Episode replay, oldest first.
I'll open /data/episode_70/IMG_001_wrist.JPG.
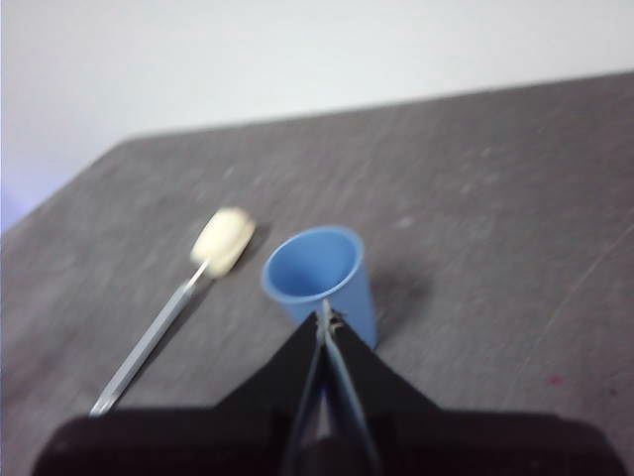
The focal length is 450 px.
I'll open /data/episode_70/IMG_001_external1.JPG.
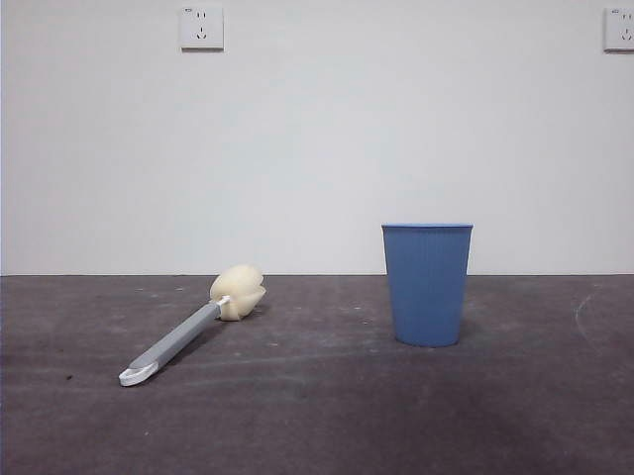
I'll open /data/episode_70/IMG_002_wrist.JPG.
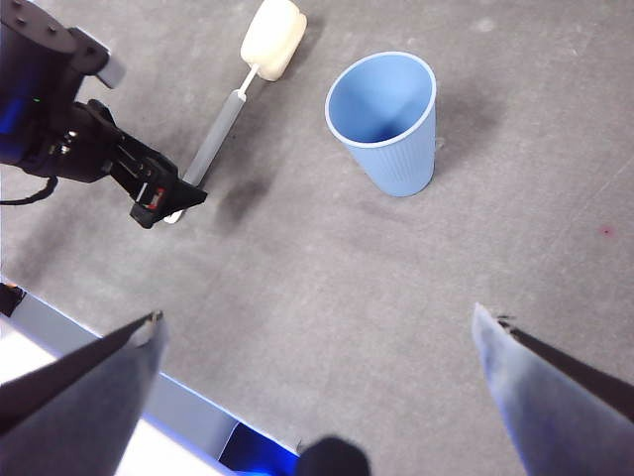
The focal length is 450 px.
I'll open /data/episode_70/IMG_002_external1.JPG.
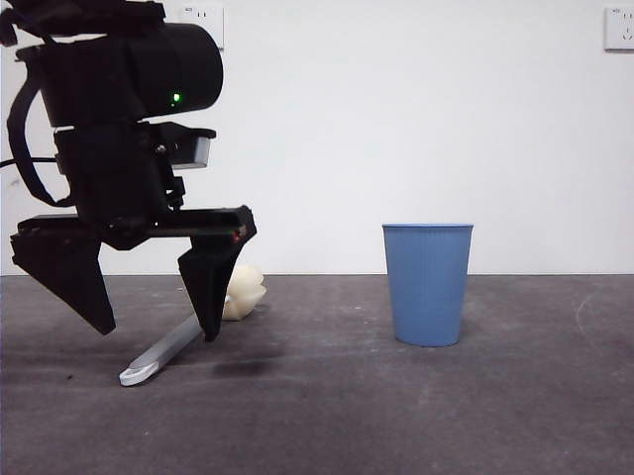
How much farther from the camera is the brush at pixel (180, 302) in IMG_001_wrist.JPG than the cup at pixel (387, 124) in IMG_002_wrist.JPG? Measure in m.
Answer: 0.111 m.
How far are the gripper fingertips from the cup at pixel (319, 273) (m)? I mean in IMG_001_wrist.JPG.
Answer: Roughly 0.269 m.
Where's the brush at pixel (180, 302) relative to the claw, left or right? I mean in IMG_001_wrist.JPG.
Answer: Left.
